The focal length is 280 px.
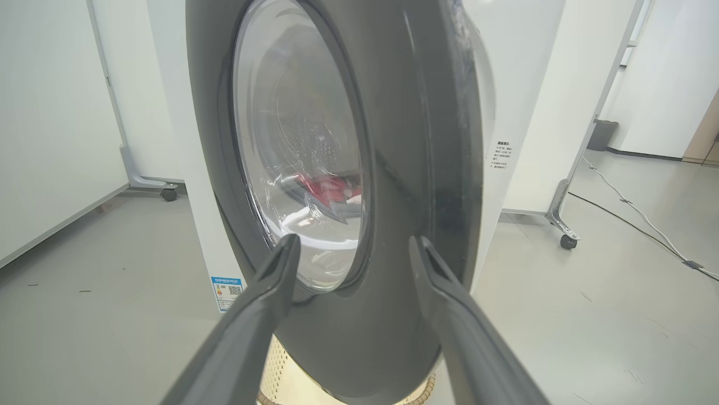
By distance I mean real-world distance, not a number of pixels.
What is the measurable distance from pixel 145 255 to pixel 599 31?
163.7cm

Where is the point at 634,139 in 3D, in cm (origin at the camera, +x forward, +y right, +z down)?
(260.9, 272.0, -77.6)

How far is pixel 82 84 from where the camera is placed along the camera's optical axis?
2.876 feet

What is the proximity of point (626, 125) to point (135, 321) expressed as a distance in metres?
3.870

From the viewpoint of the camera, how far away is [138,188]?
4.048ft

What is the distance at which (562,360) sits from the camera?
2.029ft

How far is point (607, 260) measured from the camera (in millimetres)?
1002

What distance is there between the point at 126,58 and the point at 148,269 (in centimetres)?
78.3

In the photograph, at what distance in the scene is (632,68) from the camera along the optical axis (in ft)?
7.869

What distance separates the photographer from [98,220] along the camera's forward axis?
103.0 cm

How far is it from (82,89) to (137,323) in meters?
0.844

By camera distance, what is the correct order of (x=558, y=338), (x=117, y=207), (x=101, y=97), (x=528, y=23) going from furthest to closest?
(x=117, y=207)
(x=101, y=97)
(x=558, y=338)
(x=528, y=23)

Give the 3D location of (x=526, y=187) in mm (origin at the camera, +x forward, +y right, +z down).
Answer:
(1112, 677, -120)

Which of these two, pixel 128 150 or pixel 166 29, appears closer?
pixel 166 29

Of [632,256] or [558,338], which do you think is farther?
[632,256]

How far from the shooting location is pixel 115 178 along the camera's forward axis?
1.071 m

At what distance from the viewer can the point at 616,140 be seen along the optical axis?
265.6cm

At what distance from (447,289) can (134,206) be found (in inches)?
57.62

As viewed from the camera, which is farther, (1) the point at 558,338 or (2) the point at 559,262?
(2) the point at 559,262

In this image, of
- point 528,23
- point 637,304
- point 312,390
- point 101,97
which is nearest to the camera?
point 528,23

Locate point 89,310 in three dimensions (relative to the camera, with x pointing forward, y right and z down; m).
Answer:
(0.658, -0.684, 0.235)

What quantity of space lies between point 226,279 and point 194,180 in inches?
8.97

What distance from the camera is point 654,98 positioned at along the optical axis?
2.412m
